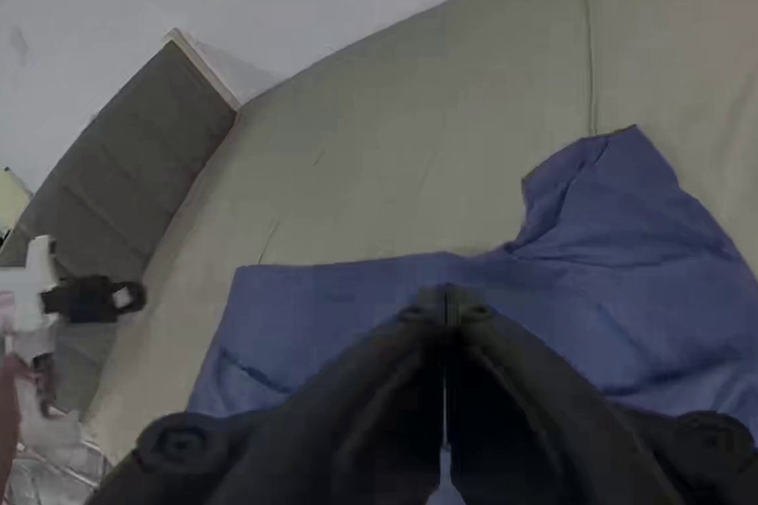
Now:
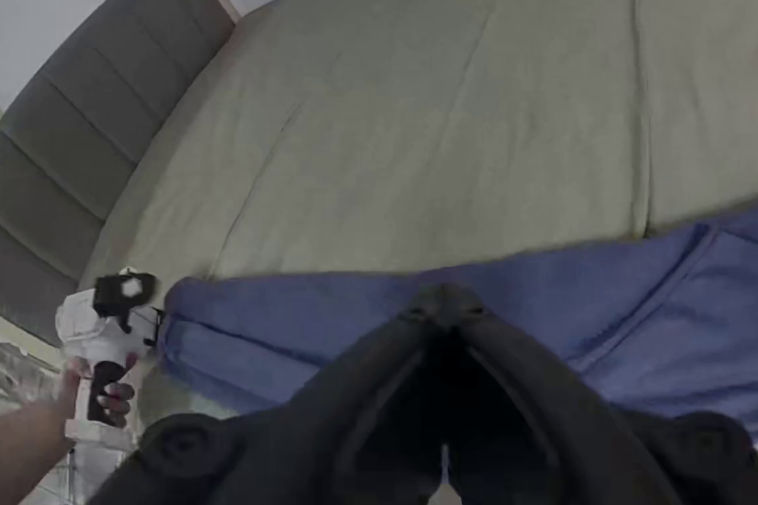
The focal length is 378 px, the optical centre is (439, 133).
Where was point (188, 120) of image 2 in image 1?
[193, 216]
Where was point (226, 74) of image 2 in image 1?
[226, 170]
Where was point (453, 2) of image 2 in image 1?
[421, 99]
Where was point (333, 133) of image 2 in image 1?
[310, 244]
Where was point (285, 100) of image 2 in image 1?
[273, 204]
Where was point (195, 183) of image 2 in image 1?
[199, 283]
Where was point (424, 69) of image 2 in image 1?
[390, 178]
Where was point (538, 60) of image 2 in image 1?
[492, 167]
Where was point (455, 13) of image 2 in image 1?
[422, 112]
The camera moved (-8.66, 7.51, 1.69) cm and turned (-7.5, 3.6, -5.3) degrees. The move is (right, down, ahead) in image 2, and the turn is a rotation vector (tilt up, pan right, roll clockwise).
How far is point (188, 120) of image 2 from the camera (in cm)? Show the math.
Match in image 1: (193, 216)
Lens distortion: too large to triangulate
Depth by eye ≈ 76.5 cm
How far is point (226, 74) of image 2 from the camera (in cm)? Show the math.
Match in image 1: (226, 170)
Lens distortion: too large to triangulate
Depth by eye ≈ 84.9 cm
